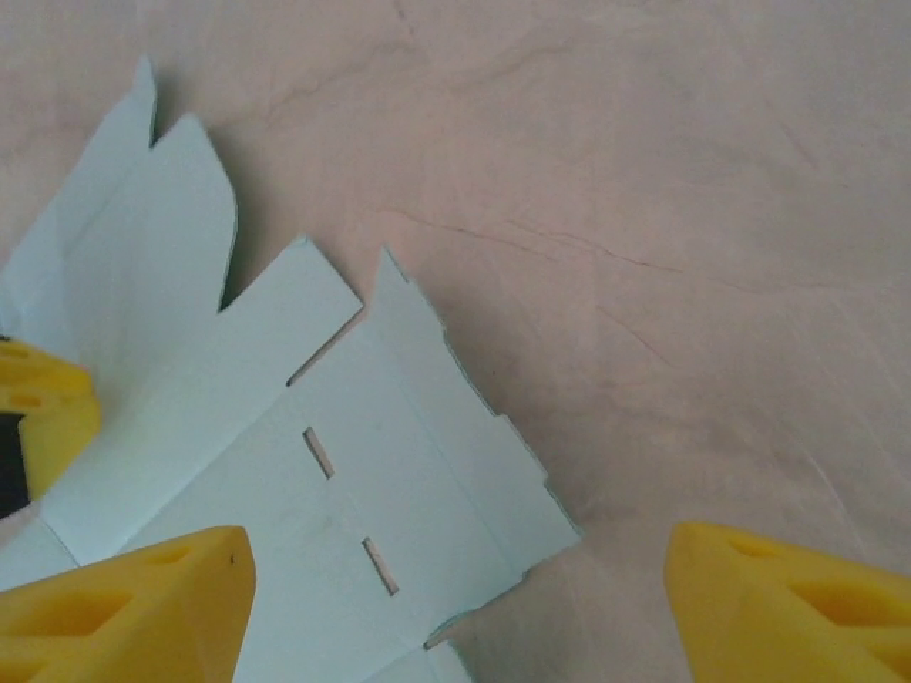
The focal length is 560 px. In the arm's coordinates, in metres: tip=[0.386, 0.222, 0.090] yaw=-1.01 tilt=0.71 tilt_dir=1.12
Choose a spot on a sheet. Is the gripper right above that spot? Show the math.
Sheet: at (413, 441)
Where the gripper would land: (566, 492)
Offset right in the picture ≈ -0.051 m
Offset up in the picture ≈ 0.013 m
Picture right, in the arm's axes = (cos(yaw), sin(yaw)) = (cos(-1.01), sin(-1.01)) = (0.532, -0.847)
Picture up, in the arm's axes = (-sin(yaw), cos(yaw)) = (0.847, 0.532)
Move = offset right × picture right + offset up × picture up = -0.051 × (0.532, -0.847) + 0.013 × (0.847, 0.532) = (-0.016, 0.050) m
Target = tip + move = (0.386, 0.222) + (-0.016, 0.050) = (0.370, 0.272) m
Length of the move = √((-0.016)² + 0.050²) = 0.052 m
Lined up (within 0.02 m)? 0.052 ≥ 0.02, so no
